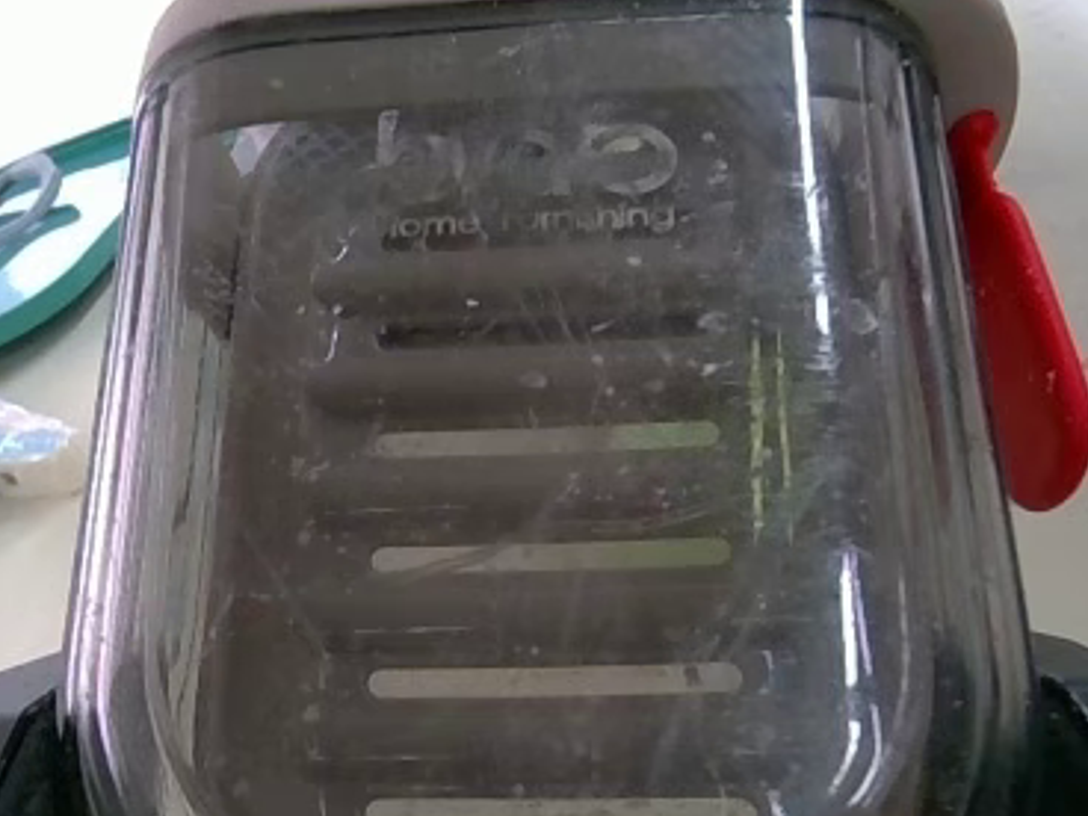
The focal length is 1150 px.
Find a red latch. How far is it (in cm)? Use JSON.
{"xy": [1012, 308], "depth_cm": 9.0}
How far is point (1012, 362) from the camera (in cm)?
9.0
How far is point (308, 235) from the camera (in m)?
0.09
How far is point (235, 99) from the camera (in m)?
0.09
